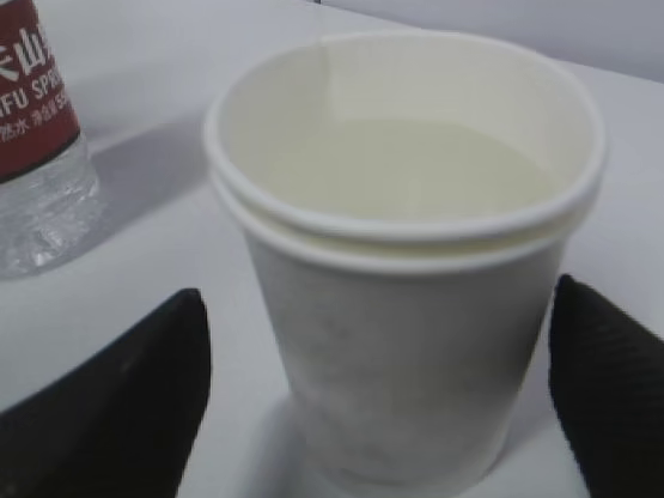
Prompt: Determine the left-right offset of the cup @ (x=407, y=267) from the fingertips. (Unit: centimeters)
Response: 0.3 cm right, roughly.

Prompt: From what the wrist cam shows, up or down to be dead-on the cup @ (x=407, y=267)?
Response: Needs to go up.

